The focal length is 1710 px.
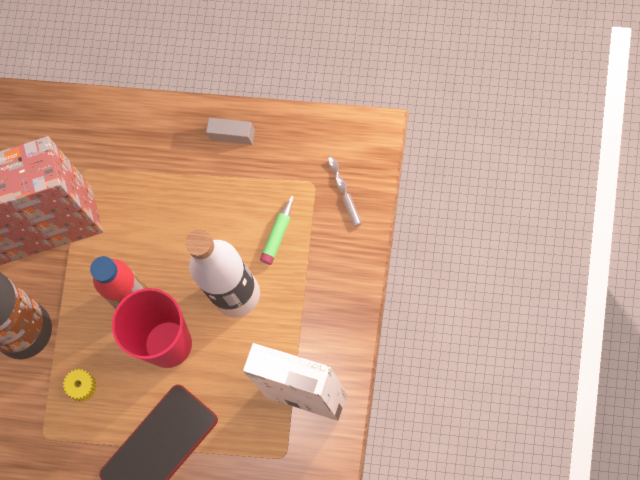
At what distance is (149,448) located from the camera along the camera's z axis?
81.45 inches

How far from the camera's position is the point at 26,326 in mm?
2050

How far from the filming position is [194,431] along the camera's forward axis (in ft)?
6.782

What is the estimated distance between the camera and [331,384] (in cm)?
194.4

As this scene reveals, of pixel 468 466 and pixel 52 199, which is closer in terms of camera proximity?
pixel 52 199

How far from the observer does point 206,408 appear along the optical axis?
2.073 meters

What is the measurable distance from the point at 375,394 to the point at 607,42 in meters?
0.751

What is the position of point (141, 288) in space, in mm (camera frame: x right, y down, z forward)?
(-218, 59, 2080)

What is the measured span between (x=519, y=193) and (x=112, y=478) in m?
1.150

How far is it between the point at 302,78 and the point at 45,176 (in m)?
1.166

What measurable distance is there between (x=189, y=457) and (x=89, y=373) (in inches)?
6.37

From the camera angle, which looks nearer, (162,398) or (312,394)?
(312,394)

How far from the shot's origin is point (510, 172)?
2.988 metres

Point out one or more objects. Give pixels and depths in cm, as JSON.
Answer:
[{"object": "box", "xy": [296, 381], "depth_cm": 190.9}]

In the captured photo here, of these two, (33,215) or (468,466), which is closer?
(33,215)

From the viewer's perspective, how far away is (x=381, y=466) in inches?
113.18

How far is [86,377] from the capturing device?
2.092 meters

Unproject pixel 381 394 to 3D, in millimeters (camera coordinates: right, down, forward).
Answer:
(105, 263, 2909)
